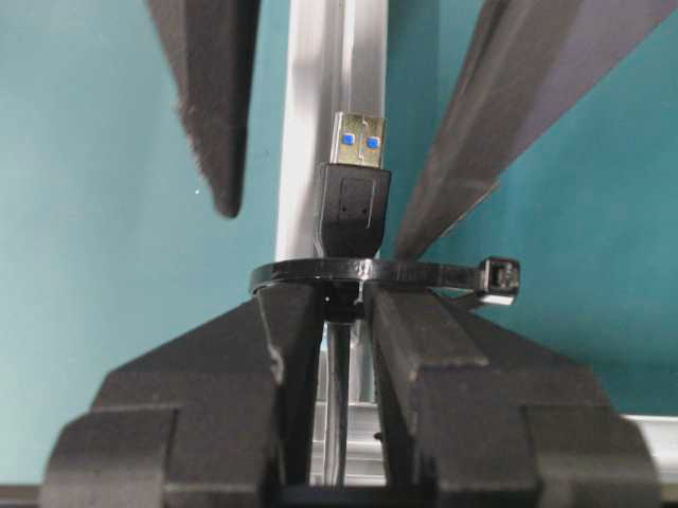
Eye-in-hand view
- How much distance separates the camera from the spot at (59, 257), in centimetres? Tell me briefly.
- The spot at (59, 257) sits 22.2 cm from the camera.
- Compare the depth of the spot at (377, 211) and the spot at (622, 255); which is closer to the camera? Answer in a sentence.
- Comparing how far the spot at (377, 211) and the spot at (622, 255) are from the camera, the nearer is the spot at (377, 211).
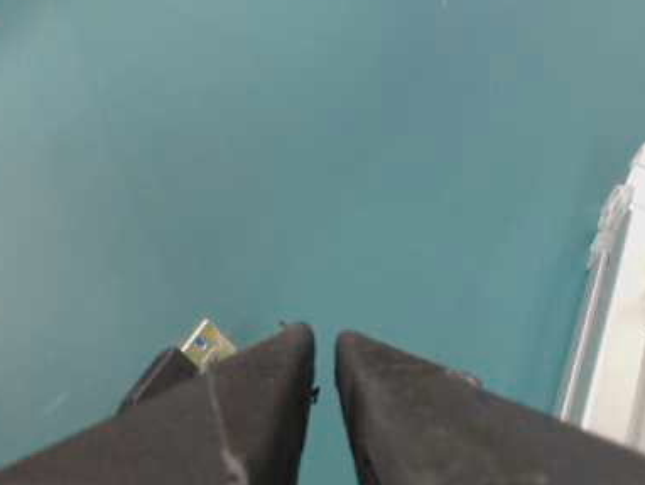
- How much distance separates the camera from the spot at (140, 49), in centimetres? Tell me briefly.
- The spot at (140, 49) sits 35.5 cm from the camera.
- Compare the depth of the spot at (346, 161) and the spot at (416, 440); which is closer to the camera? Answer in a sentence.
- Comparing how far the spot at (346, 161) and the spot at (416, 440) are from the camera, the nearer is the spot at (416, 440).
